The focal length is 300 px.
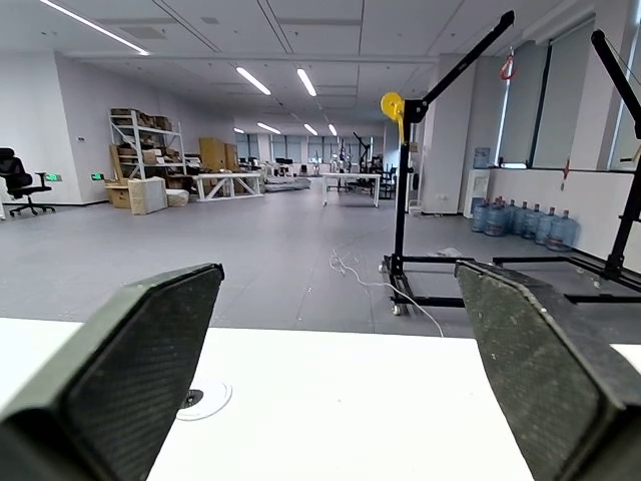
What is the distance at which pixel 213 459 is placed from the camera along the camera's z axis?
0.25m

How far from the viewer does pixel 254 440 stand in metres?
0.27

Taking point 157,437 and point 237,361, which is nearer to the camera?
point 157,437

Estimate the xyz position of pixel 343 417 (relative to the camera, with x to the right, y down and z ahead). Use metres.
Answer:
(0.010, 0.155, 0.290)

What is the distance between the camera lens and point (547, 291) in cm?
6.9

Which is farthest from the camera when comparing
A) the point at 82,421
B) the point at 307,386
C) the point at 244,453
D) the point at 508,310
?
the point at 307,386

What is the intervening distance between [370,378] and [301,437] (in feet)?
0.34

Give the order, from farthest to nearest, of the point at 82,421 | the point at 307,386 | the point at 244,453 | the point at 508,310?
the point at 307,386 > the point at 244,453 > the point at 508,310 > the point at 82,421

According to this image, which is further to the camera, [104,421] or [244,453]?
[244,453]

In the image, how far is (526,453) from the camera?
0.220 ft

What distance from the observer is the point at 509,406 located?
0.07 meters

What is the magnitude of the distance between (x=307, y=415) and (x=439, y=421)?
124 mm

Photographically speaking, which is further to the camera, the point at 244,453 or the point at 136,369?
the point at 244,453

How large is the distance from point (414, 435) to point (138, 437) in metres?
0.27

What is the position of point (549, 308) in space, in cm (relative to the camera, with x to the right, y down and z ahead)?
(4.5, 1.1, 6.4)

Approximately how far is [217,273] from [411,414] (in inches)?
10.72

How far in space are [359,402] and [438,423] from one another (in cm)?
7.6

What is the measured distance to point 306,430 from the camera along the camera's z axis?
27.6 cm

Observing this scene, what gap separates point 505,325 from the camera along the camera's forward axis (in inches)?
2.93

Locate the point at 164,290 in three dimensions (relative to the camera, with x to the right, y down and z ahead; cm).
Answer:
(-3.9, 0.8, 7.0)

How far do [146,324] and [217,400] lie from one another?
11.33 inches

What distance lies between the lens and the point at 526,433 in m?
0.07

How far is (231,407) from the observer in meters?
0.30
